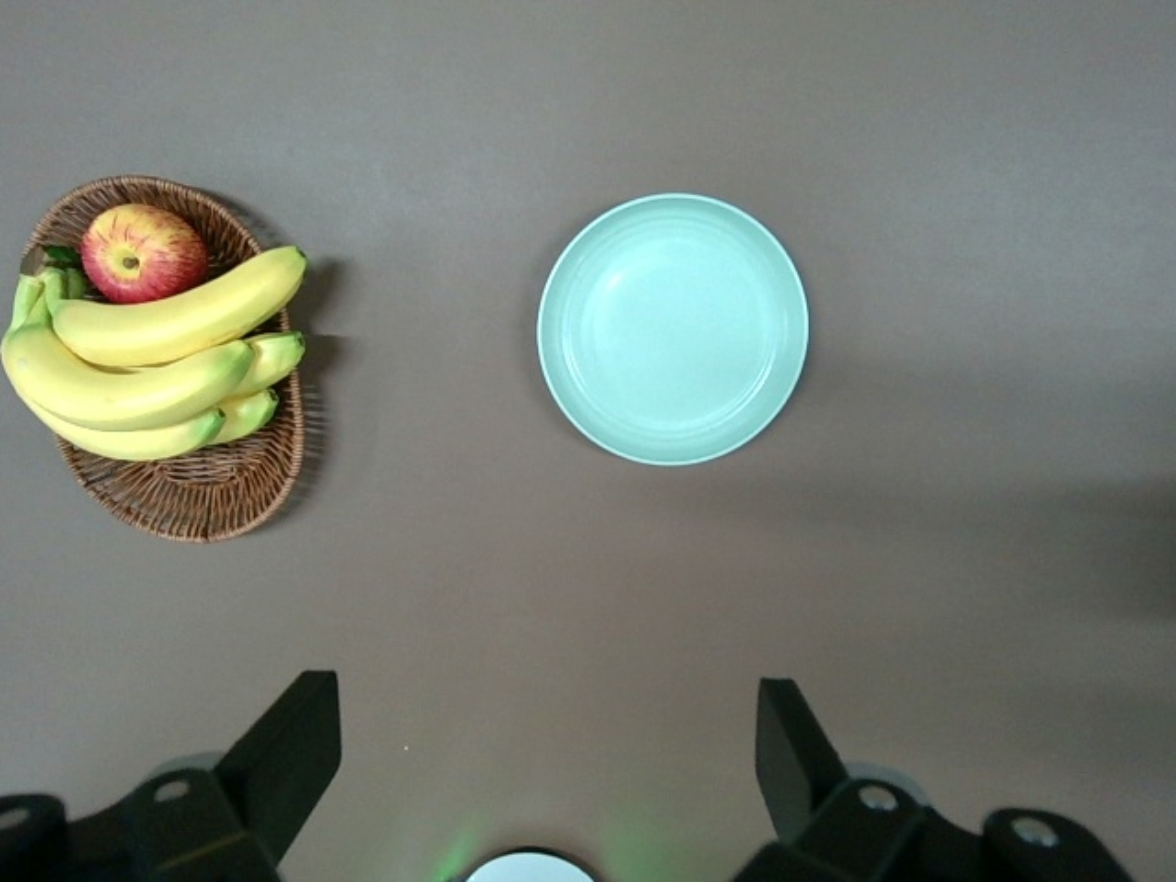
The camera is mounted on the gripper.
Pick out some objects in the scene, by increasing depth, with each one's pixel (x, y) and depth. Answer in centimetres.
1. yellow banana: [39, 366]; 48.0 cm
2. yellow banana: [237, 302]; 48.3 cm
3. red apple: [131, 252]; 48.3 cm
4. yellow banana: [192, 434]; 50.6 cm
5. yellow banana: [276, 355]; 50.8 cm
6. yellow banana: [247, 414]; 52.8 cm
7. turquoise plate: [673, 327]; 54.7 cm
8. brown wicker basket: [219, 493]; 58.9 cm

